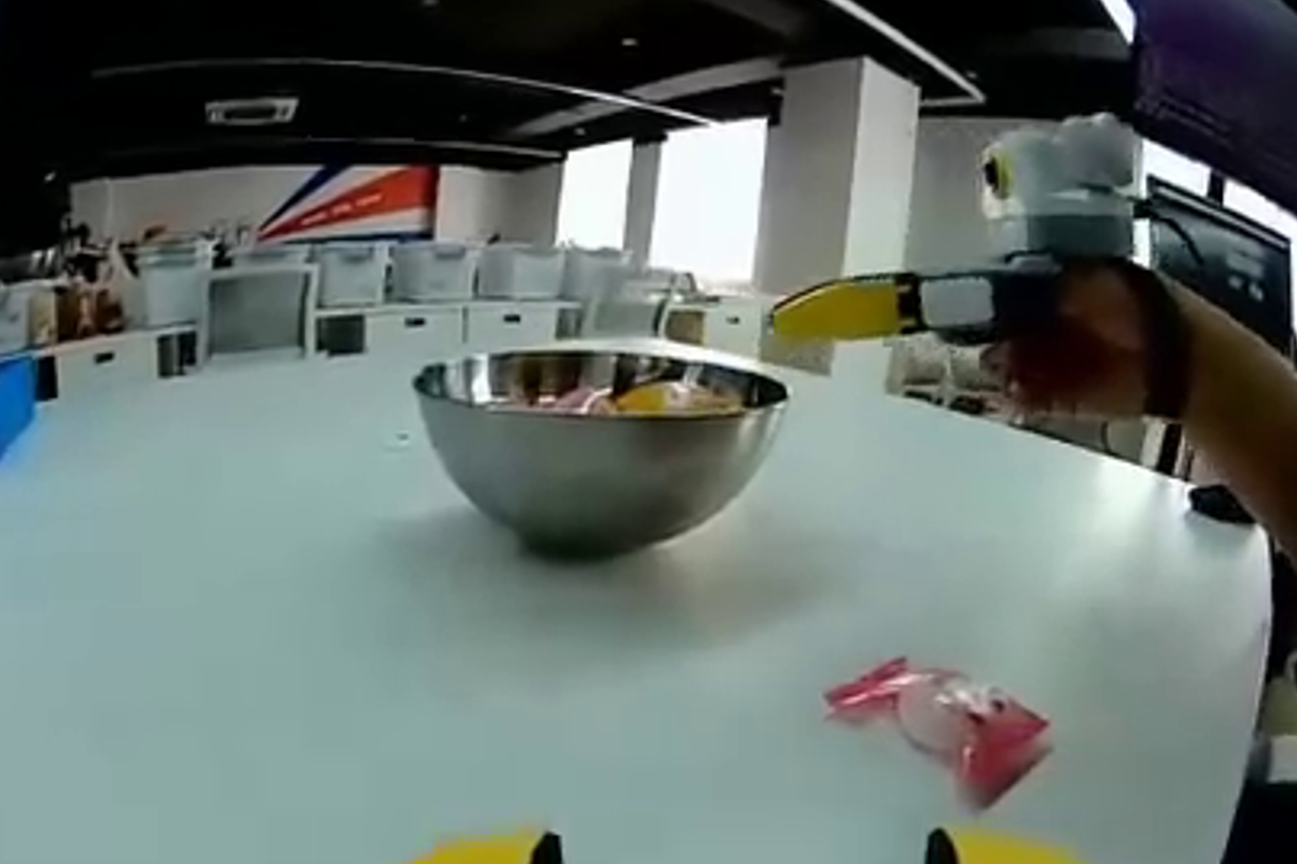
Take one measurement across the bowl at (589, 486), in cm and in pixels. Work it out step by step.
Actual size ≈ 15.3 cm
Opposite edges: (438, 454), (762, 454)
Apparent size = 762 - 438 = 324 px
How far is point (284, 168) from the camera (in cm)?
539.4
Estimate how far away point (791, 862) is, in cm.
17.3
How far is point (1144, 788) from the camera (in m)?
0.20
